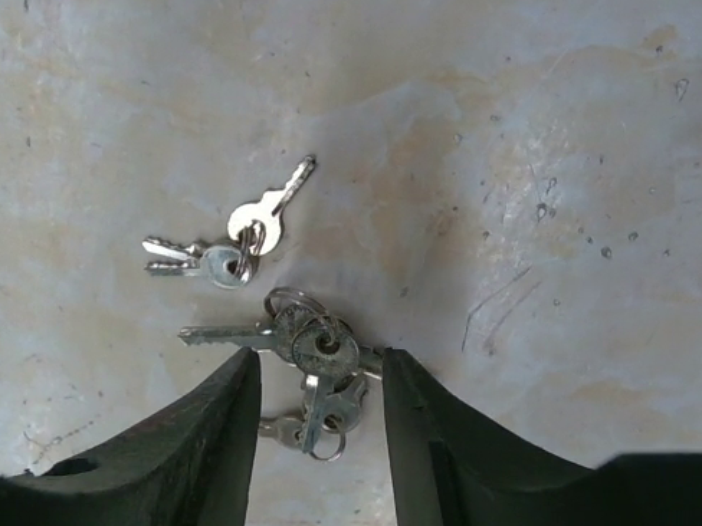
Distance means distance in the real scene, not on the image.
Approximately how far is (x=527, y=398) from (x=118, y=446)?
121 millimetres

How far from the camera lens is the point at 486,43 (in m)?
0.136

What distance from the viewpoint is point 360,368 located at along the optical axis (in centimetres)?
16.6

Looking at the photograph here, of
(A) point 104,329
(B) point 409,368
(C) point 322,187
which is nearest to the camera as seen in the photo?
(B) point 409,368

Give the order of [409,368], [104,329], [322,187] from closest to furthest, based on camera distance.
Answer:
[409,368] < [322,187] < [104,329]

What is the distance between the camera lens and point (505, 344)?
16.1cm

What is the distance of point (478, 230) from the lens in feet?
0.495

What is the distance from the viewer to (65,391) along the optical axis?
0.591 feet

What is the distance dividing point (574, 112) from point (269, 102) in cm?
7.5

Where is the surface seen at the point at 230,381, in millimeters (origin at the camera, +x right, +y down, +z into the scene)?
(-24, 24, 113)

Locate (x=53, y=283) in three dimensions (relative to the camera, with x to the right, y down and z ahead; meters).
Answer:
(-0.090, 0.006, 0.167)

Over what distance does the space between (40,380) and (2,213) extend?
0.056 m

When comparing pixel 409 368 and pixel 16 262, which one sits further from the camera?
pixel 16 262

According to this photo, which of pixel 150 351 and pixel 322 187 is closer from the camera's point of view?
pixel 322 187

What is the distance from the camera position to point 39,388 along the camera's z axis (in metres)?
0.181

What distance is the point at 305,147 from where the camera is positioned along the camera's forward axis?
0.147 meters

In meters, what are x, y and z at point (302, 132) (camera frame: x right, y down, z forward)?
(-0.012, -0.033, 0.146)

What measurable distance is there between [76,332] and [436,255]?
0.369 feet

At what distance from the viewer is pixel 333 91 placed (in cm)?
14.2

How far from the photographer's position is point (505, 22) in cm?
13.4

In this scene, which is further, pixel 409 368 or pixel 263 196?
pixel 263 196

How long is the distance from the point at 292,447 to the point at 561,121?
0.123 metres

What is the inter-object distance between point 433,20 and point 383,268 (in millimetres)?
63
